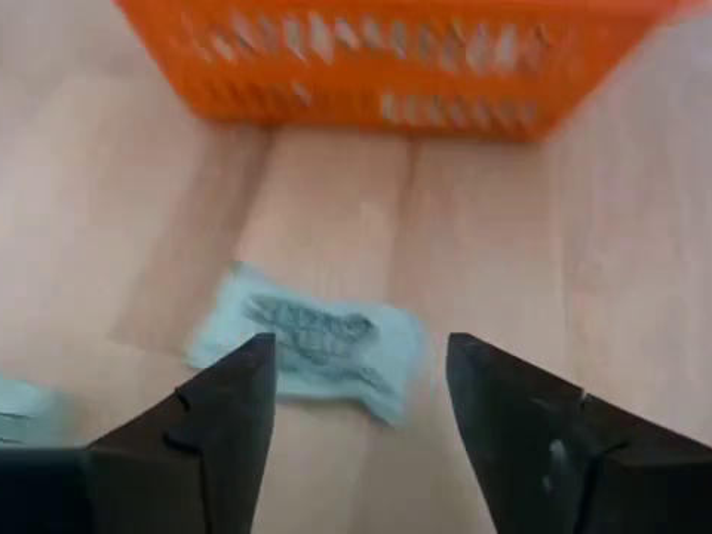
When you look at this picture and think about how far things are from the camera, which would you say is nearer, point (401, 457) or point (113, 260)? point (401, 457)
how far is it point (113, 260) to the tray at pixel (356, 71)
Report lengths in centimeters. 9.3
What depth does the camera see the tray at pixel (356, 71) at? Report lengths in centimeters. 14.3
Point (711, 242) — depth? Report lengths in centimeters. 15.4
